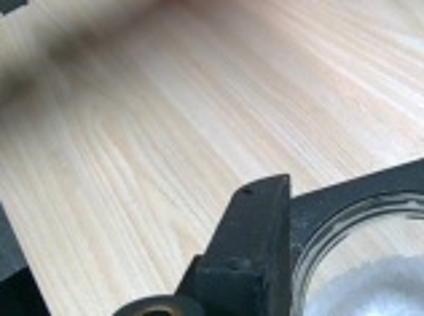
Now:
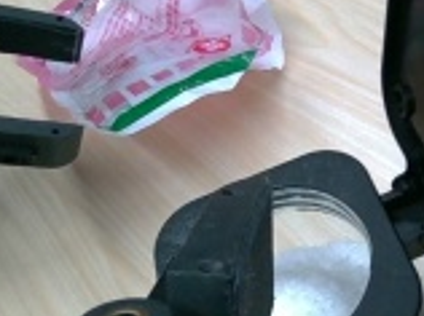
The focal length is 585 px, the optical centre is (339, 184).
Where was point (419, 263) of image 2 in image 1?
out of view
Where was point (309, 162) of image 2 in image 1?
out of view
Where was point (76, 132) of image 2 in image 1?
moved
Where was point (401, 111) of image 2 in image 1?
out of view
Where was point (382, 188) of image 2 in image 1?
out of view
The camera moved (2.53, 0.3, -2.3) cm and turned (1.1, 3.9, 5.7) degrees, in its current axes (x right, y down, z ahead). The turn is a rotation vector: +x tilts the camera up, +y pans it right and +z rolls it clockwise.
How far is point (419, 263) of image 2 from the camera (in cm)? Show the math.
Same point in image 1: out of view, so can't triangulate
Estimated depth ≈ 25.7 cm
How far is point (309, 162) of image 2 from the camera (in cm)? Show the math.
Same point in image 1: out of view, so can't triangulate
Estimated depth ≈ 19.4 cm
